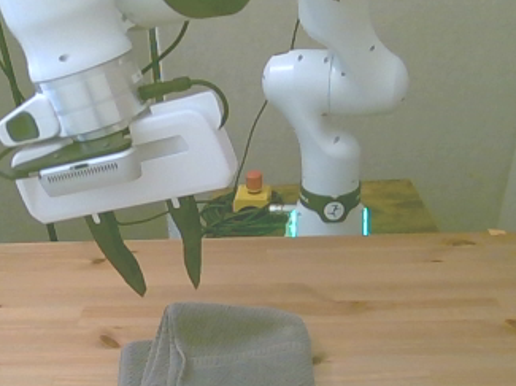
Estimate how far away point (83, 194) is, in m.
0.561
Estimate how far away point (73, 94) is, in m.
0.484
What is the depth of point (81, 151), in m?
0.541
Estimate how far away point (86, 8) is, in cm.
46.3
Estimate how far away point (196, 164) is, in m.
0.527
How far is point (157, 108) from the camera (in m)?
0.512
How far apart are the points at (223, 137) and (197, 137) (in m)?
0.030
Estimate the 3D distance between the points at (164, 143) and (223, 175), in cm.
5.6
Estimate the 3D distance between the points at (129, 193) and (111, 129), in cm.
6.1
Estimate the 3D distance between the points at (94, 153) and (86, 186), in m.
0.033
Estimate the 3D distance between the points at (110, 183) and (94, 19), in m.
0.137
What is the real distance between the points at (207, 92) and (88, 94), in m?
0.095
